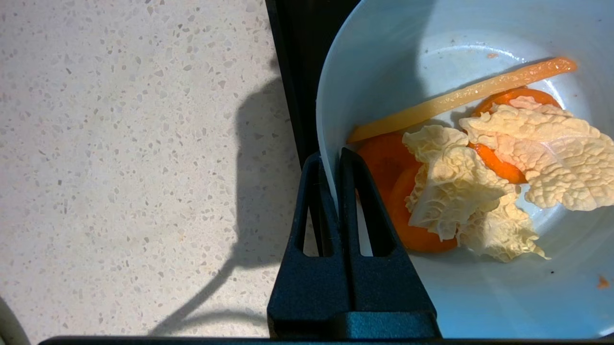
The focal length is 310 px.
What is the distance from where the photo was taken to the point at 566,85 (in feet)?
0.405

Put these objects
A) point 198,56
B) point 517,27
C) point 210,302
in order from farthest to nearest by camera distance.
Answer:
point 210,302, point 198,56, point 517,27

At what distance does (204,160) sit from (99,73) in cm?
8.1

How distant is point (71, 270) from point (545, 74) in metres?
0.289

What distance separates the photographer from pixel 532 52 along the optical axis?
12.4 cm

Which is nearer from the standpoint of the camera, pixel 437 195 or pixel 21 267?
pixel 437 195

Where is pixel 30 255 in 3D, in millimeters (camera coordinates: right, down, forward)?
(-191, 54, 213)

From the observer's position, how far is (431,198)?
0.122 meters

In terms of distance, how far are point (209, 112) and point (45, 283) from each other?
175 millimetres

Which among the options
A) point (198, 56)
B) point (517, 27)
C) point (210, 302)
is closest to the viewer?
point (517, 27)

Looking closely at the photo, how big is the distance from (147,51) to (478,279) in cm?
20.1

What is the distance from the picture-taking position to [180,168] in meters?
0.180

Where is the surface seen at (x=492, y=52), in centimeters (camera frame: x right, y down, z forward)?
(7.9, -5.3, 12.9)

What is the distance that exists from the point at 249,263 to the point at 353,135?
0.321ft

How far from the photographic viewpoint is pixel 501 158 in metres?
0.125

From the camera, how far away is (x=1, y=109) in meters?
0.197

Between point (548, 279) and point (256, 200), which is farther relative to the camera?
point (256, 200)

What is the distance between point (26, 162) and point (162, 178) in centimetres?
10.0

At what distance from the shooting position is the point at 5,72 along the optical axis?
19.2cm

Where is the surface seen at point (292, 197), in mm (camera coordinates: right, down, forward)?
(-7, 11, 169)

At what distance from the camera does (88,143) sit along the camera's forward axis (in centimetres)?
18.9

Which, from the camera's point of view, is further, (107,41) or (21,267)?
(21,267)

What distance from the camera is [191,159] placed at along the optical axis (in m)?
0.178
